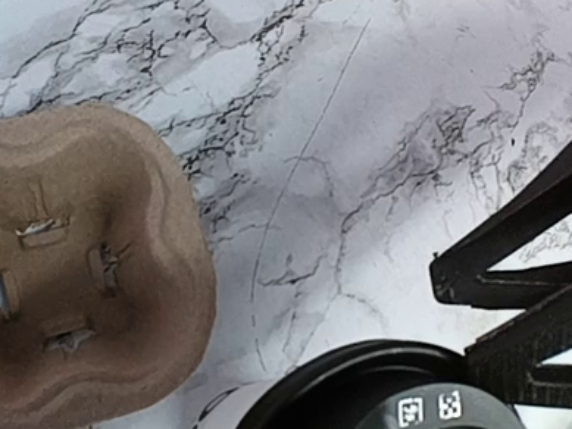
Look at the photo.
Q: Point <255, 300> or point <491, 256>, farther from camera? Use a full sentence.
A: Of the two, point <255, 300> and point <491, 256>, the farther is point <255, 300>.
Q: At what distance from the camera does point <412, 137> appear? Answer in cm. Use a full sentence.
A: The photo places point <412, 137> at a depth of 27.2 cm.
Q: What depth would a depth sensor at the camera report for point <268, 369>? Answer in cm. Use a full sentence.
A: Point <268, 369> sits 20.5 cm from the camera.
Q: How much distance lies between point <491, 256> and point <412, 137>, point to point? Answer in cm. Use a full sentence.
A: Point <491, 256> and point <412, 137> are 14.5 cm apart.
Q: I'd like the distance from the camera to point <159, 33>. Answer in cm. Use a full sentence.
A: From where the picture was taken, point <159, 33> is about 23.1 cm away.
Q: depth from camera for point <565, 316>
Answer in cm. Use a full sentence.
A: From the lens, point <565, 316> is about 9.5 cm away.
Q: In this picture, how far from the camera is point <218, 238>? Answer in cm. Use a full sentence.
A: The camera is separated from point <218, 238> by 21.4 cm.
